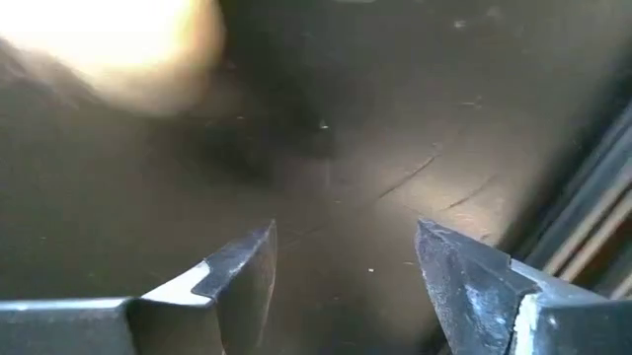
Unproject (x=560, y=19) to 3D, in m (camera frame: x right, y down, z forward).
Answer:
(0.095, -0.064, 0.127)

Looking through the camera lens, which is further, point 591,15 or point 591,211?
point 591,211

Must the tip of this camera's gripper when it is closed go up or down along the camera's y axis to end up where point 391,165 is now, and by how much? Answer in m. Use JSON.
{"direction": "up", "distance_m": 0.024}

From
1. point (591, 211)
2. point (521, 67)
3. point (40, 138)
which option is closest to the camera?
point (40, 138)

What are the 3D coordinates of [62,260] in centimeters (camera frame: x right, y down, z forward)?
(-10.4, 3.3, 12.7)

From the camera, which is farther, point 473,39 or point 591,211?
point 591,211

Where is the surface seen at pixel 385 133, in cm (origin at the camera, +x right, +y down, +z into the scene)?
(2.6, -1.8, 13.1)

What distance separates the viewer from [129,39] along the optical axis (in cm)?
10.6

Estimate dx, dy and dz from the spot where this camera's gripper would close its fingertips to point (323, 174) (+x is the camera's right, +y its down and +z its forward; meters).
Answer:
(-0.010, -0.020, 0.024)

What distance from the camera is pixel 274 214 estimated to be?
13.6cm

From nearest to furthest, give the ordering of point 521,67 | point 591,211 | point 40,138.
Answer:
1. point 40,138
2. point 521,67
3. point 591,211

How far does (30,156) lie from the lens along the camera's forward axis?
0.11 meters

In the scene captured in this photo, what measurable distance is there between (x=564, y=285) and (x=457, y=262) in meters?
0.02

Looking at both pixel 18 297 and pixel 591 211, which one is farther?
pixel 591 211

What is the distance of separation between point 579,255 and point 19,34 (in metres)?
0.24

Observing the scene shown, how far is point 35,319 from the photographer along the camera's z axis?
34 mm

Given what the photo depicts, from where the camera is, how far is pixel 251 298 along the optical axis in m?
0.08

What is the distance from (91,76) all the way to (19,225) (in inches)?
2.56

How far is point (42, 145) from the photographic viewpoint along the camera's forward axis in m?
0.11

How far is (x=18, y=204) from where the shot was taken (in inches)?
4.62

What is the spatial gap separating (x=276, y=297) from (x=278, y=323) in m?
0.02

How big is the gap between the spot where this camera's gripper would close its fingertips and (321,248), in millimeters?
40

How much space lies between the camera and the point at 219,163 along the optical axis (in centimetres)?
12.5

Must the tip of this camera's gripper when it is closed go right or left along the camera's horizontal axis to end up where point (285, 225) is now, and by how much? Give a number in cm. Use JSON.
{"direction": "left", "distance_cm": 2.6}

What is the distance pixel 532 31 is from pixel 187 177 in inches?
5.85

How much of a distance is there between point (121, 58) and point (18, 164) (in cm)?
5.4

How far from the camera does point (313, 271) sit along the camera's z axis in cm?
14.9
